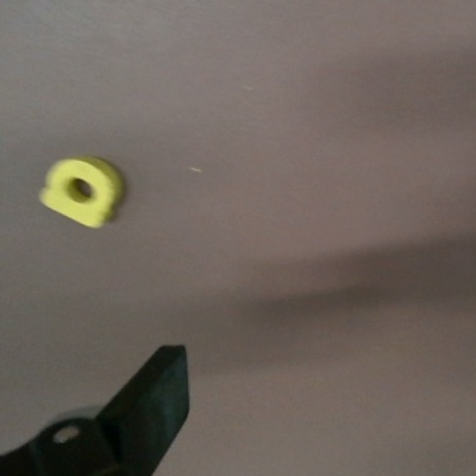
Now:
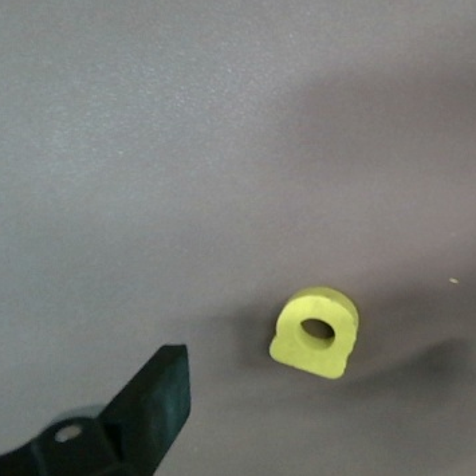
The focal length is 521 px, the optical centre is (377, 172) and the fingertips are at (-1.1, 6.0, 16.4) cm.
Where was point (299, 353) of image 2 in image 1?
[63, 202]
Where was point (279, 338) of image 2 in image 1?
[47, 188]
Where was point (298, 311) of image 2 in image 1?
[66, 170]
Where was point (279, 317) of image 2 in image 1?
[50, 171]
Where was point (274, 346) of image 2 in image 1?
[42, 193]
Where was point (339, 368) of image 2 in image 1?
[98, 220]
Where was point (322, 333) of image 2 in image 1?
[85, 191]
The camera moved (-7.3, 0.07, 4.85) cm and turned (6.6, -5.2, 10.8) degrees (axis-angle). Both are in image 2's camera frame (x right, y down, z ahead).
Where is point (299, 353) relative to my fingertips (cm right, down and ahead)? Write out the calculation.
In image 1: (63, 202)
Lens distortion: small
Without the rotation = (63, 202) rotated by (-6.6, 5.2, -10.8) degrees = (135, 312)
Shift in x = 135 - 299 = -164 px
Pixels from centre = 135 - 377 = -242 px
Depth = (focal length * move right - pixels from centre * move ahead) / shift = (521 * (-7.3) - (-242) * 4.85) / (-164) = (-3803.3 - (-1173.7)) / (-164) = -2629.6 / (-164) = 16.0 cm
Right of the camera = (x - centre x) * depth / focal length = (299 - 377) * 16.0 / 521 = -2.4 cm
Down from the camera = (y - centre y) * depth / focal length = (353 - 172) * 16.0 / 521 = 5.6 cm
From the fingertips = (right, down, depth) - fingertips = (-2.4, 5.6, 16.0) - (-1.1, 6.0, 16.4) = (-1.3, -0.4, -0.4) cm
Between the fingers? yes
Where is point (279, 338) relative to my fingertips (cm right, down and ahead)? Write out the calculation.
In image 1: (47, 188)
Lens distortion: small
Without the rotation = (47, 188) rotated by (-6.6, 5.2, -10.8) degrees = (119, 301)
Shift in x = 119 - 279 = -160 px
Pixels from centre = 119 - 377 = -258 px
Depth = (focal length * move right - pixels from centre * move ahead) / shift = (521 * (-7.3) - (-258) * 4.85) / (-160) = (-3803.3 - (-1251.3)) / (-160) = -2552 / (-160) = 15.9 cm
Right of the camera = (x - centre x) * depth / focal length = (279 - 377) * 15.9 / 521 = -3.0 cm
Down from the camera = (y - centre y) * depth / focal length = (338 - 172) * 15.9 / 521 = 5.1 cm
From the fingertips = (right, down, depth) - fingertips = (-3.0, 5.1, 15.9) - (-1.1, 6.0, 16.4) = (-1.9, -0.9, -0.5) cm
Between the fingers? yes
